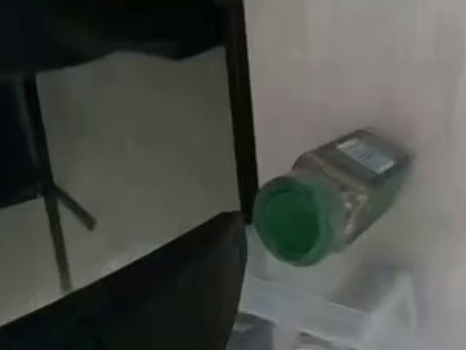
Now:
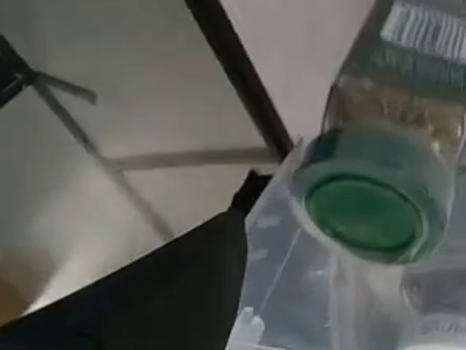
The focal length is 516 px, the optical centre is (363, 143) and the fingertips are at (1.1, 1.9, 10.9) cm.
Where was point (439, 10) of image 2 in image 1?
[376, 150]
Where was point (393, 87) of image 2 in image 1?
[333, 167]
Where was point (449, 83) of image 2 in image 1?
[365, 177]
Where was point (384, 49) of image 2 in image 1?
[335, 151]
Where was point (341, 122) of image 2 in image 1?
[297, 168]
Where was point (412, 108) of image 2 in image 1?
[340, 180]
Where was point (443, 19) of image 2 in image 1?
[376, 154]
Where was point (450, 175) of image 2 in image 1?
[349, 221]
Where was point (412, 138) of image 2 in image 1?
[333, 189]
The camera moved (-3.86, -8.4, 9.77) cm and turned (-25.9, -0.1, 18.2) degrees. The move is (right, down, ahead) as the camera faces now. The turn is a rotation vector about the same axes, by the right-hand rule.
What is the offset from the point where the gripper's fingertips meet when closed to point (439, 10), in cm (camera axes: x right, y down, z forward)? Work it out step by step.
In image 1: (376, 150)
Lens distortion: small
With the camera's turn undone = (376, 150) rotated by (25.9, 0.1, -18.2) degrees = (340, -100)
Shift in y = -100 - 10 = -110 px
Pixels from centre = -100 - 143 = -243 px
Depth = (focal length × move down - pixels from centre × move ahead) / shift = (516 × (-8.4) - (-243) × 9.77) / (-110) = (-4334.4 - (-2374.11)) / (-110) = -1960.29 / (-110) = 17.8 cm
Right of the camera = (x - centre x) × depth / focal length = (439 - 363) × 17.8 / 516 = 2.6 cm
Down from the camera = (y - centre y) × depth / focal length = (10 - 143) × 17.8 / 516 = -4.6 cm
Offset = (right, down, depth) - fingertips = (2.6, -4.6, 17.8) - (1.1, 1.9, 10.9) = (1.5, -6.5, 6.9) cm
Is that point where the fingertips would close? no
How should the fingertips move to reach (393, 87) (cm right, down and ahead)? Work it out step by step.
In image 1: (333, 167)
Lens distortion: small
With the camera's turn undone = (333, 167) rotated by (25.9, 0.1, -18.2) degrees = (302, -65)
Shift in y = -65 - 87 = -152 px
Pixels from centre = -65 - 143 = -208 px
Depth = (focal length × move down - pixels from centre × move ahead) / shift = (516 × (-8.4) - (-208) × 9.77) / (-152) = (-4334.4 - (-2032.16)) / (-152) = -2302.24 / (-152) = 15.1 cm
Right of the camera = (x - centre x) × depth / focal length = (393 - 363) × 15.1 / 516 = 0.9 cm
Down from the camera = (y - centre y) × depth / focal length = (87 - 143) × 15.1 / 516 = -1.6 cm
Offset = (right, down, depth) - fingertips = (0.9, -1.6, 15.1) - (1.1, 1.9, 10.9) = (-0.2, -3.5, 4.2) cm
Is that point where the fingertips would close? no
